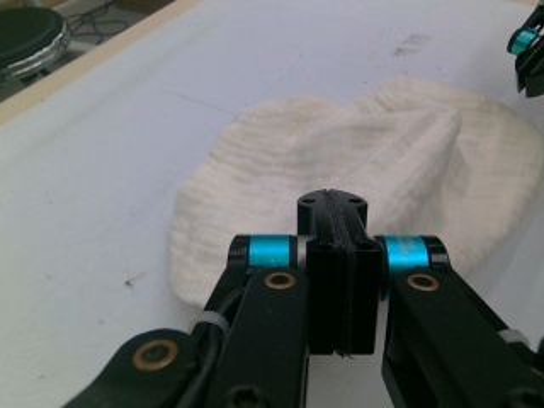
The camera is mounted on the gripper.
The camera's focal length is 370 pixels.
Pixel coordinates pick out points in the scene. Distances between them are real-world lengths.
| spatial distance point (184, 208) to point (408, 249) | 190 millimetres |
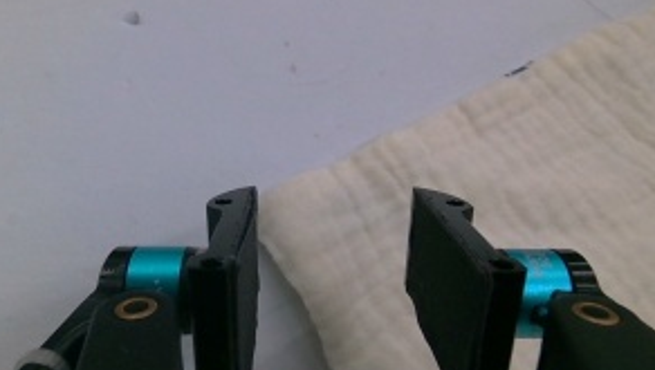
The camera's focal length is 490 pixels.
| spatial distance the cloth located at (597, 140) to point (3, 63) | 207 millimetres |
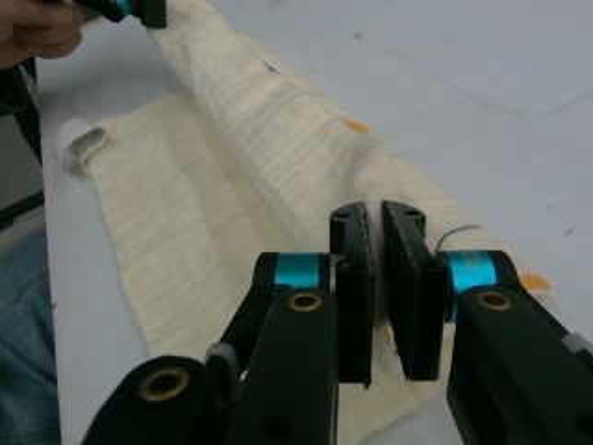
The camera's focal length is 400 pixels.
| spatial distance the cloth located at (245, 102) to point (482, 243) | 139 millimetres |
